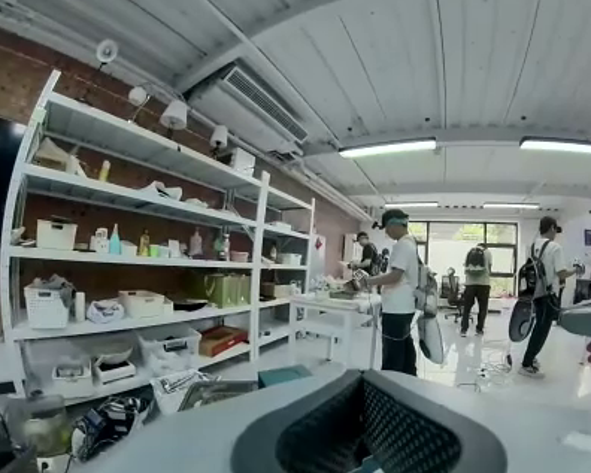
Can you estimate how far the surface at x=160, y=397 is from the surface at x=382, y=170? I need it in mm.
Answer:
Somewhere around 4253 millimetres.
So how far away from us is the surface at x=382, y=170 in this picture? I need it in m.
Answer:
3.870 metres or so.
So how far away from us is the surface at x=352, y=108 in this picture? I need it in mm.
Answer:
That's 2382 millimetres.
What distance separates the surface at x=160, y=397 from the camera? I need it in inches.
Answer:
The depth is 45.6 inches.
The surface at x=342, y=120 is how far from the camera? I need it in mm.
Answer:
It's roughly 2662 millimetres from the lens.
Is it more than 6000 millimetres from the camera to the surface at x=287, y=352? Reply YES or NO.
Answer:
NO
